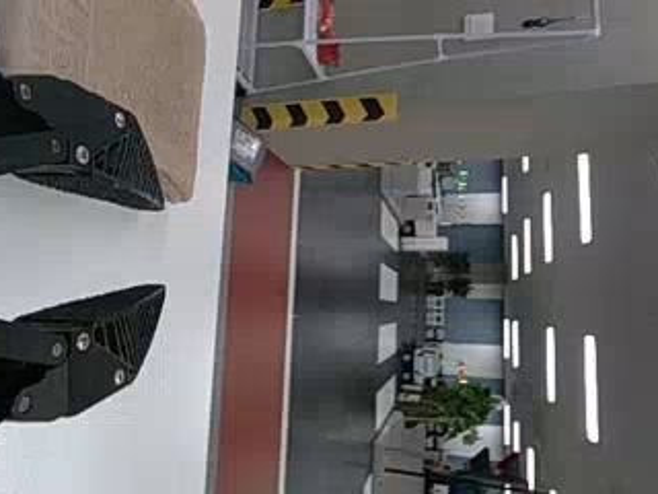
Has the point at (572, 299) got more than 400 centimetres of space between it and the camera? yep
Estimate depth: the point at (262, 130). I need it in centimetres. I'd estimate 230.5 centimetres.
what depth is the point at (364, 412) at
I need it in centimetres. Around 550.5 centimetres.
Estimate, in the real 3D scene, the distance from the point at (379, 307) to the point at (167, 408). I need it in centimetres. Approximately 616.9 centimetres.
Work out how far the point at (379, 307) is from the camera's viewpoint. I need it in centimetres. Around 648.5 centimetres.
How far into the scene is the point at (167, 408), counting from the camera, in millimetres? Roughly 421 millimetres from the viewpoint.
